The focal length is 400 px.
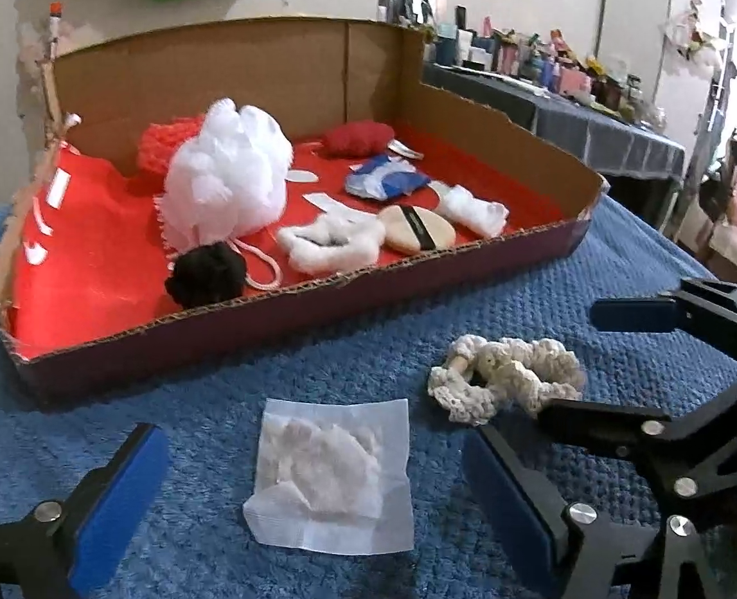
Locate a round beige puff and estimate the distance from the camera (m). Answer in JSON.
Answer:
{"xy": [417, 228], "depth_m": 0.250}

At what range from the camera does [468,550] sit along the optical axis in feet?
0.384

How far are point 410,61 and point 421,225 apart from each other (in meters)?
0.237

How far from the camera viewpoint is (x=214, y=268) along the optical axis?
0.560ft

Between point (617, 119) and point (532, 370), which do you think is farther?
point (617, 119)

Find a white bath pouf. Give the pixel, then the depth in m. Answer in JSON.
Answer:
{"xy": [227, 173], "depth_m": 0.203}

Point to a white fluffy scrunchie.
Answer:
[330,241]

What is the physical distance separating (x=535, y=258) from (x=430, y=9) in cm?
139.6

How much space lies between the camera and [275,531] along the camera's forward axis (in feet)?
0.361

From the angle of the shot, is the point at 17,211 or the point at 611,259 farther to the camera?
the point at 611,259

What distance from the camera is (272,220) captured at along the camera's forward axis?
22.3cm

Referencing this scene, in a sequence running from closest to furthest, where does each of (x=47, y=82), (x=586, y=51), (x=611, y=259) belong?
(x=47, y=82) < (x=611, y=259) < (x=586, y=51)

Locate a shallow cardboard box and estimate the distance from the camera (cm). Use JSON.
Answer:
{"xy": [285, 321], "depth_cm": 16.3}

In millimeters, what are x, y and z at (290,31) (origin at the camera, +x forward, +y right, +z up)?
(303, -63, 250)

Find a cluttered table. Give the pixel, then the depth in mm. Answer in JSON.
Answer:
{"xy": [574, 122], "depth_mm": 884}

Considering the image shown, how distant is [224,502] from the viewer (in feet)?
0.388

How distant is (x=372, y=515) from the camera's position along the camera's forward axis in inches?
4.61

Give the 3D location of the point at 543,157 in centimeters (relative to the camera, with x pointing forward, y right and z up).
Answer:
(27.7, 14.0, 11.1)

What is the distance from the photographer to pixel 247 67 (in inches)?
12.04

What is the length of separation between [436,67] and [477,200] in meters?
1.061

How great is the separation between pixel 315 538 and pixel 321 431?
0.137 ft

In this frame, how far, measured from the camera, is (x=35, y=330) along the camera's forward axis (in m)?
0.122

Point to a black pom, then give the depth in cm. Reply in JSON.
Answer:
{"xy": [205, 276], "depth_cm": 16.7}
